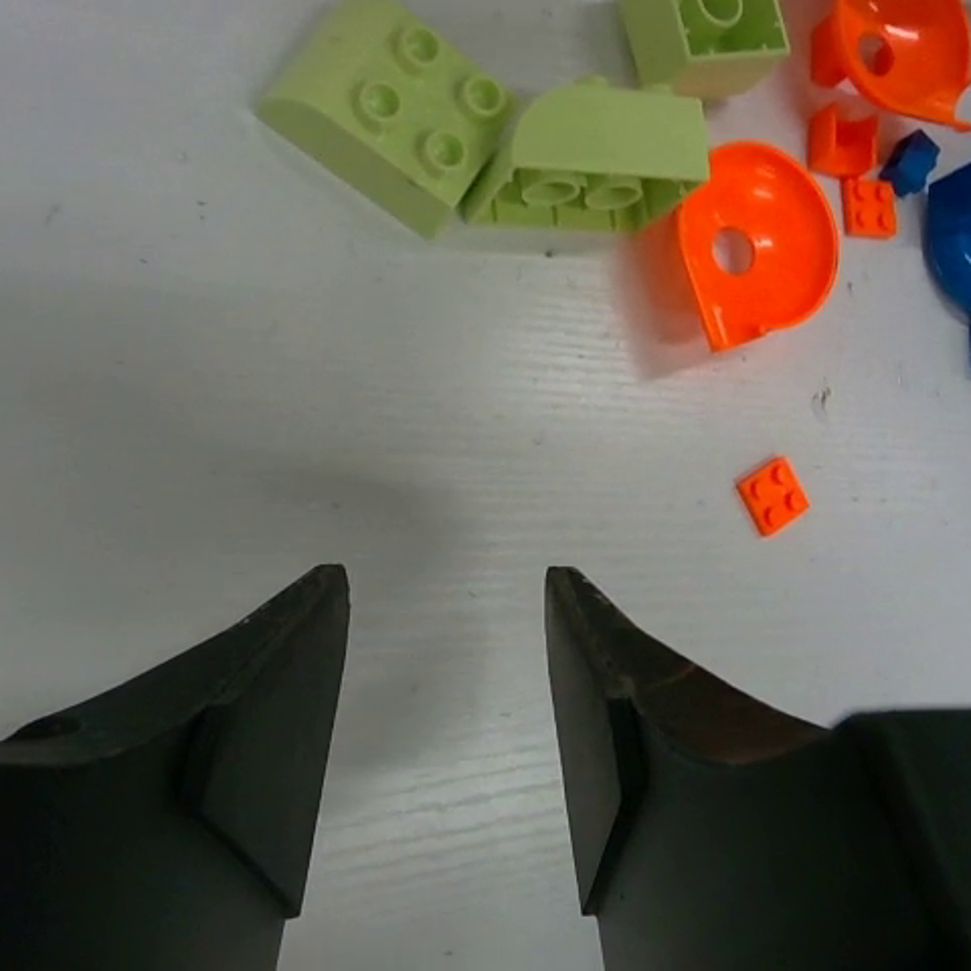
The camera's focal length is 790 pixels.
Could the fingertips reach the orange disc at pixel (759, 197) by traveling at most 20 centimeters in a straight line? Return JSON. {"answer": true}
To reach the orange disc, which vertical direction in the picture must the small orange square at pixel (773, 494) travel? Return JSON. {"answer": "up"}
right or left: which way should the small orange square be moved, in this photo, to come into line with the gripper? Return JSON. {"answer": "left"}
